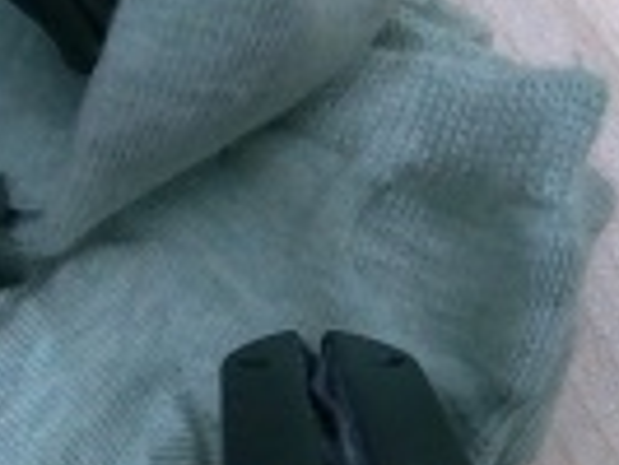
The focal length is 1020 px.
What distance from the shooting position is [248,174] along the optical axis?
0.10m

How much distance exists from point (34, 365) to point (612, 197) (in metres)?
0.07

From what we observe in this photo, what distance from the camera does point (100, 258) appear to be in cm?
10.4

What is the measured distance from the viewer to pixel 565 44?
136 mm

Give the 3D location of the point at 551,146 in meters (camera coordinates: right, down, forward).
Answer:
(0.021, -0.007, 0.092)

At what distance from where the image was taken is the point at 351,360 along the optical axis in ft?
0.28

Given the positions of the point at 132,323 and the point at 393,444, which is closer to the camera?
the point at 393,444

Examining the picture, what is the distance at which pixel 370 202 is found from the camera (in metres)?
0.10

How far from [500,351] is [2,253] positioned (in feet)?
0.16

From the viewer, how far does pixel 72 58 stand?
0.319ft

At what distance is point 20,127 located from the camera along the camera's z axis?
0.11 meters

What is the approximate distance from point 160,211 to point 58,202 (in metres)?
0.01

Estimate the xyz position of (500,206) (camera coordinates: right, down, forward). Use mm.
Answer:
(17, -2, 94)

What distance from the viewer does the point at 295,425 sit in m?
0.07

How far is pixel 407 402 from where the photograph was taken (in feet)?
0.25

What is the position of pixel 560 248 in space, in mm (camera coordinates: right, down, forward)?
(22, 2, 92)

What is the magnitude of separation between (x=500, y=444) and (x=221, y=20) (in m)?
0.05

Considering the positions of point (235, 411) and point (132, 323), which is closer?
point (235, 411)

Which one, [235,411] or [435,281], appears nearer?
[235,411]

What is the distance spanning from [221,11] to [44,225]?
28mm
